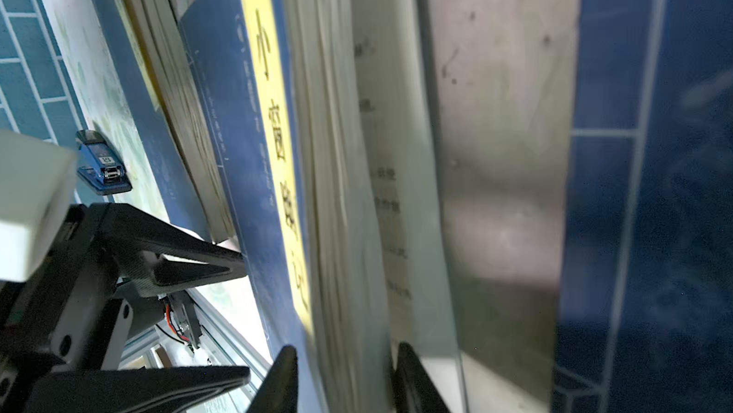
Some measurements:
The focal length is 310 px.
The distance separating the blue stapler located at column 104, row 173 from the fingertips is 42 cm.
Aiming the tool tip at the yellow label located at column 273, row 120 without moving forward requires 2 cm left and 6 cm up.
The yellow label located at column 273, row 120 sits 9 cm from the camera.
